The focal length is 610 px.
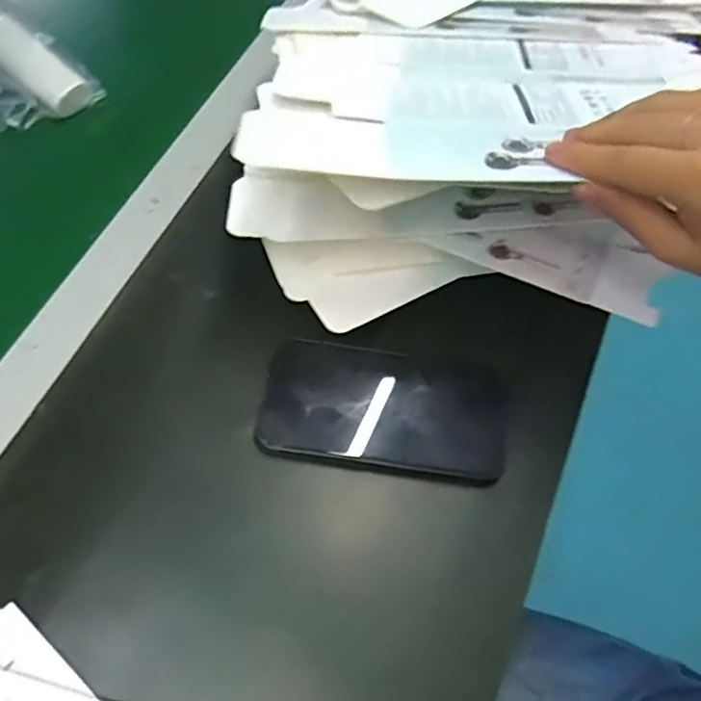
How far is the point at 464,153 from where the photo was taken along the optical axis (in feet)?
1.016

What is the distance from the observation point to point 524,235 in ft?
1.227

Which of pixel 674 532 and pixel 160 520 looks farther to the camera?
pixel 674 532

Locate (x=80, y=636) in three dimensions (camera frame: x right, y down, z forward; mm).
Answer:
(-140, 148, 317)

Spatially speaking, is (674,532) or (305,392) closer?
(305,392)

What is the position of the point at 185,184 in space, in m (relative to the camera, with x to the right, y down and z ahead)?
(-0.115, -0.115, 0.425)

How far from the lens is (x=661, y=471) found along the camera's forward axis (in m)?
0.602

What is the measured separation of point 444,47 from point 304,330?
0.676ft

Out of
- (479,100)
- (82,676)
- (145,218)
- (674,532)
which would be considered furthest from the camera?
(674,532)

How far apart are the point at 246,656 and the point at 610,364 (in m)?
0.434

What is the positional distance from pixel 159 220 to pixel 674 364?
447 mm

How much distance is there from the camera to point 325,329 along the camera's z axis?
381 mm

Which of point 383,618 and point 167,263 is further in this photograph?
point 167,263

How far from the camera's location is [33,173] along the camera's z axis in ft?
1.503

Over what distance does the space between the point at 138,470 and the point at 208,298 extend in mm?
117

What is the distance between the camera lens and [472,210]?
384 mm

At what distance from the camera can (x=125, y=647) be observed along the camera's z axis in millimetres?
318

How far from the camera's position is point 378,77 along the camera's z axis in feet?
1.223

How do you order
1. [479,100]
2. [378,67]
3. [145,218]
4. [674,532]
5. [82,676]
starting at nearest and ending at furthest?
[82,676], [479,100], [378,67], [145,218], [674,532]

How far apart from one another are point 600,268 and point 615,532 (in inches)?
15.88

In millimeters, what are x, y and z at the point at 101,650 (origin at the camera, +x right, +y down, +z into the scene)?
(-128, 155, 315)

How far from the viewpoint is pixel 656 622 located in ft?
2.092

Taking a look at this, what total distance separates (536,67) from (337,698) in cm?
38.6
